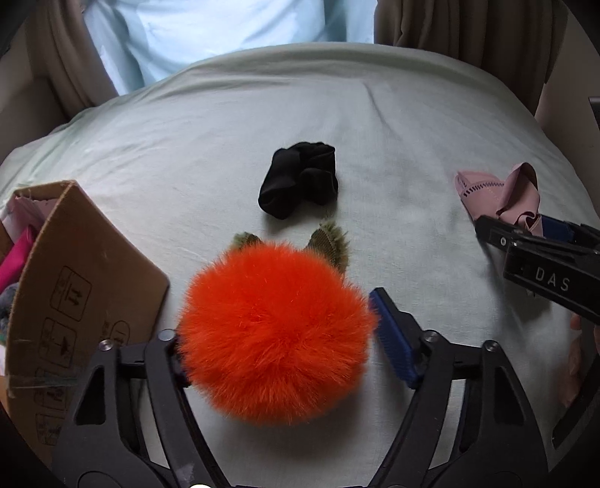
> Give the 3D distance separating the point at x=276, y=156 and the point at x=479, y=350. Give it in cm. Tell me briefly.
Roughly 18.0 centimetres in a straight line.
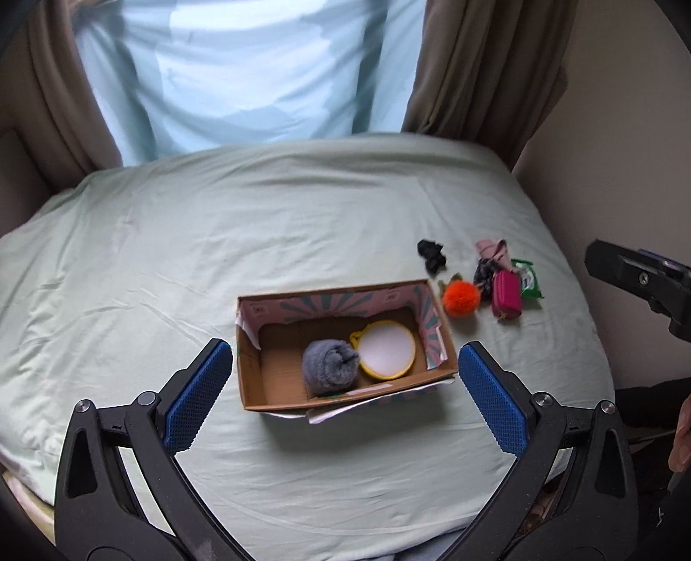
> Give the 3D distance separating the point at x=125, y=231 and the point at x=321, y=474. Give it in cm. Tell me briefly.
Roughly 73.8 centimetres in a straight line.
